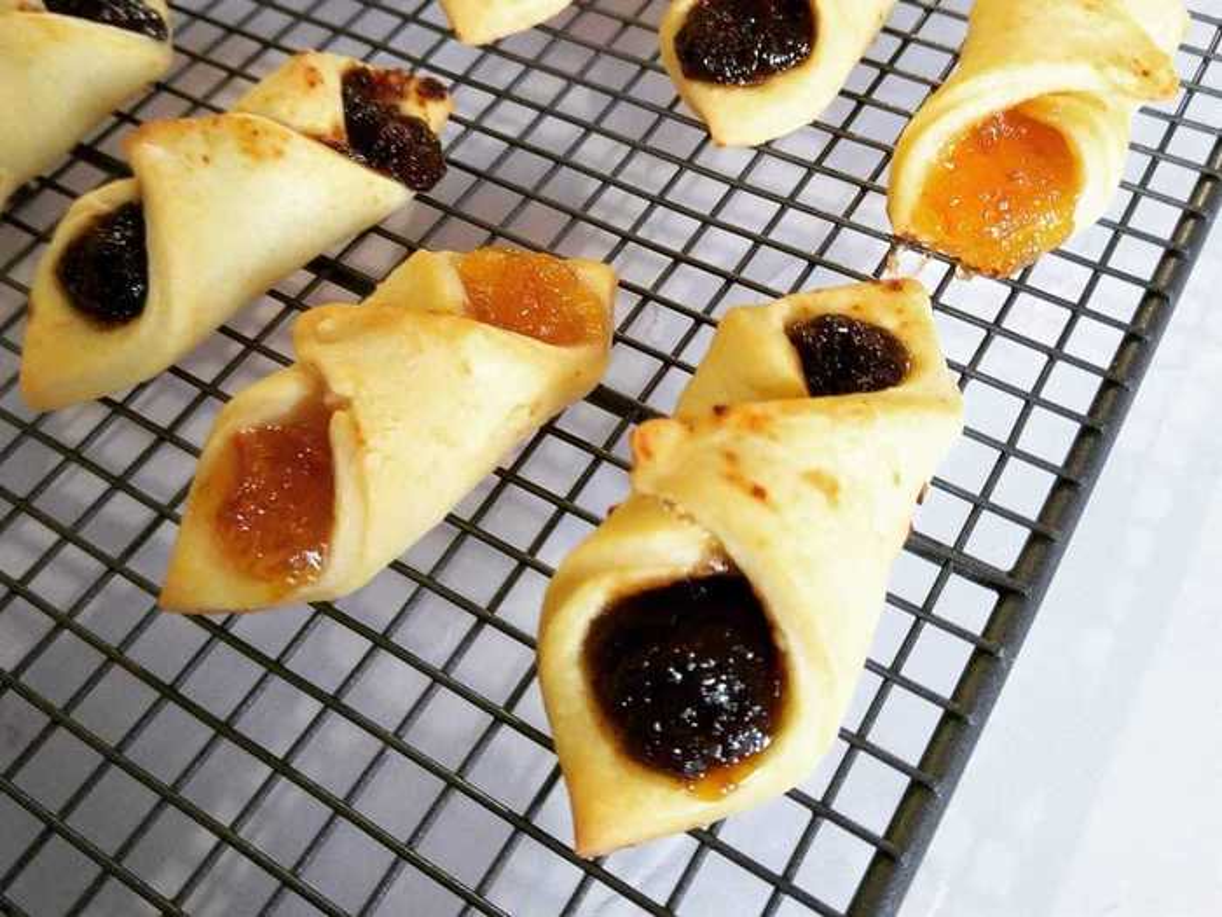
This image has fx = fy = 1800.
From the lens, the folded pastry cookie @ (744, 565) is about 17.2 cm away.
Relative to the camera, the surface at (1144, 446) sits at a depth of 22.2 cm.
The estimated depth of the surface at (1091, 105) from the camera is 21.1 cm.
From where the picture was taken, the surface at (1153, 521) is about 21.6 cm away.
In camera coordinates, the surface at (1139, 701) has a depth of 20.4 cm.
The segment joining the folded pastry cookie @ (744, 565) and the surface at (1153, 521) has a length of 6.9 cm.
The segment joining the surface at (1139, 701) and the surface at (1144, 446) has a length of 3.5 cm.
